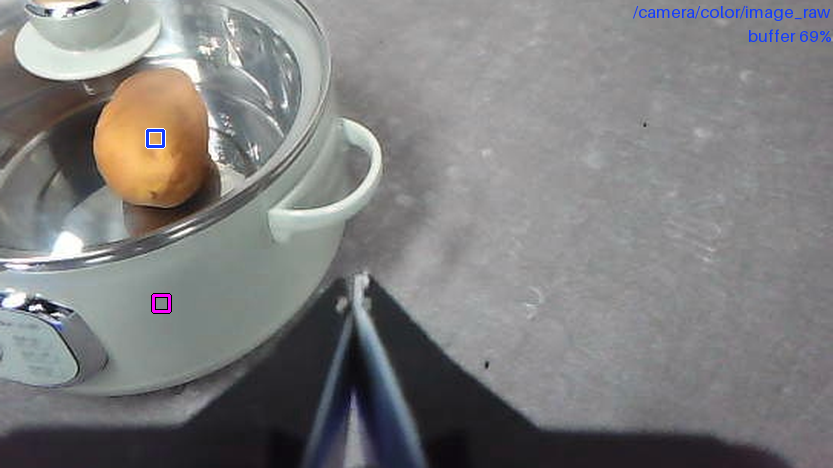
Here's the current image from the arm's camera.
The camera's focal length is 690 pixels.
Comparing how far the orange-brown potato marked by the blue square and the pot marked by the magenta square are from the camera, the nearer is the pot.
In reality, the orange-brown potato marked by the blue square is 6 centimetres wide.
